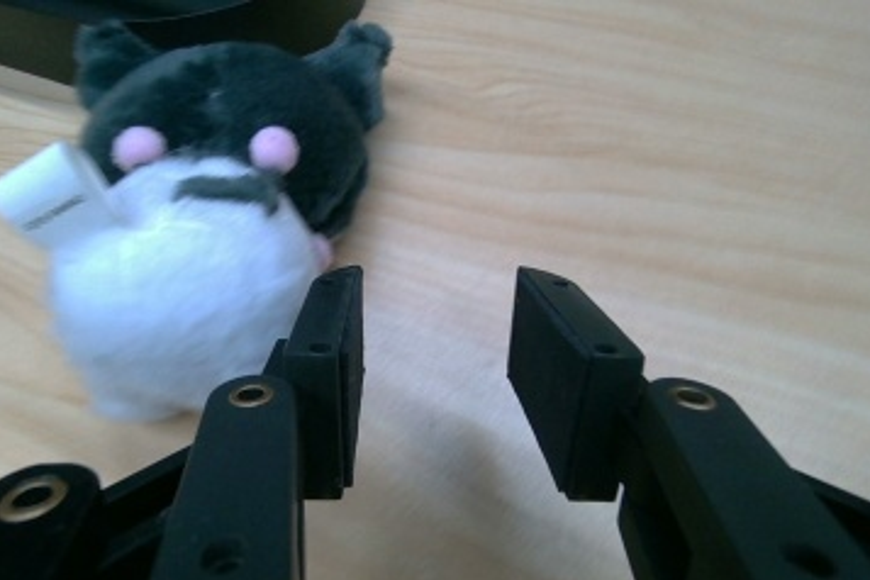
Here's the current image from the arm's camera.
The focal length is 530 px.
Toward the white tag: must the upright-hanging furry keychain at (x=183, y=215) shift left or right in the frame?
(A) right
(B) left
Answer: (B) left
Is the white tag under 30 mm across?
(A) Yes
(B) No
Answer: (A) Yes
